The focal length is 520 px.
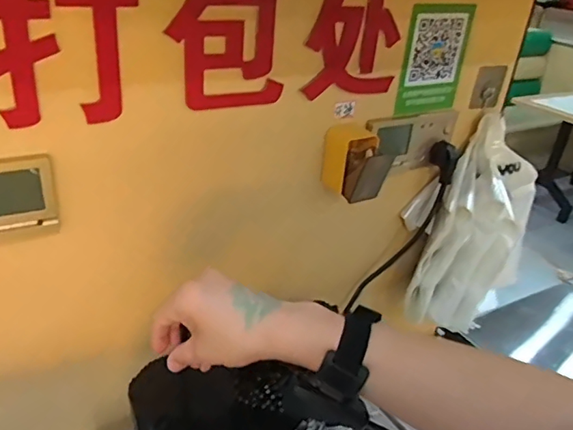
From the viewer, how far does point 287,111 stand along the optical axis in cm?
66.9

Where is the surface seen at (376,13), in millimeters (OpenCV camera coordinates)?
(113, -253, 653)

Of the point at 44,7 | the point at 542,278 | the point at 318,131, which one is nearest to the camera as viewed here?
the point at 44,7

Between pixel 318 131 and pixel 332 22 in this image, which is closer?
pixel 332 22

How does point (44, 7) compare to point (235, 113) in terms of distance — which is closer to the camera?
point (44, 7)

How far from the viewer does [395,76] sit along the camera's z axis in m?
0.719

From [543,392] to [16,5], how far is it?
0.529 m

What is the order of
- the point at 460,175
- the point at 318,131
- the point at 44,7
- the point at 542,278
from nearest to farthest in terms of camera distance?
the point at 44,7
the point at 318,131
the point at 460,175
the point at 542,278

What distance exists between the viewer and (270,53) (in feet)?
1.942

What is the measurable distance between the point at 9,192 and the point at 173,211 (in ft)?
0.671

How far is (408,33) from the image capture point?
70.6 centimetres

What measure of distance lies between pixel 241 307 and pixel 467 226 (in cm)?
50.5

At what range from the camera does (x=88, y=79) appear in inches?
19.79

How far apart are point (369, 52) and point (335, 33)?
0.072m

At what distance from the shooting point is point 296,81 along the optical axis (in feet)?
2.119

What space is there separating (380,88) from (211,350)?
1.442ft

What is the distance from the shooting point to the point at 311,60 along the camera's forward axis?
63.0 centimetres

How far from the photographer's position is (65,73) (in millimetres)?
490

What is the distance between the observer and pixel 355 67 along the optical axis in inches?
26.47

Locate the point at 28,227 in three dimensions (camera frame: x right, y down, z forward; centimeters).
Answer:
(-26.4, 1.3, 52.1)

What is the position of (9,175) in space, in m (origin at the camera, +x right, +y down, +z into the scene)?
(-0.267, -0.038, 0.490)

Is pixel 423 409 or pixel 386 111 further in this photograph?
pixel 386 111

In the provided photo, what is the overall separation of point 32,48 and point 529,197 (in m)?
0.810
